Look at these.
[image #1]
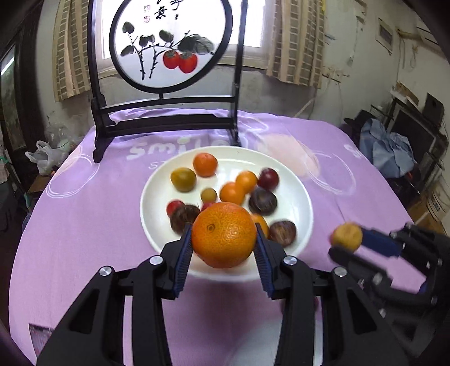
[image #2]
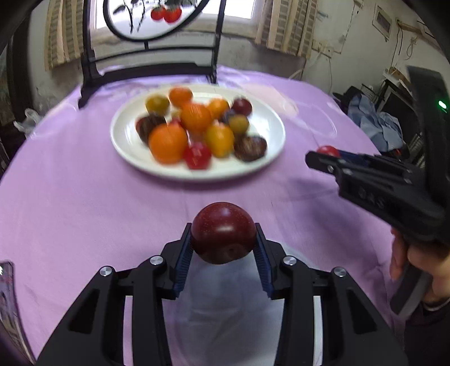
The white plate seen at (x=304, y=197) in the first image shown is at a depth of 10.0 inches.
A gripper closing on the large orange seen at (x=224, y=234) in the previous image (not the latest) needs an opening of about 1.6 inches.
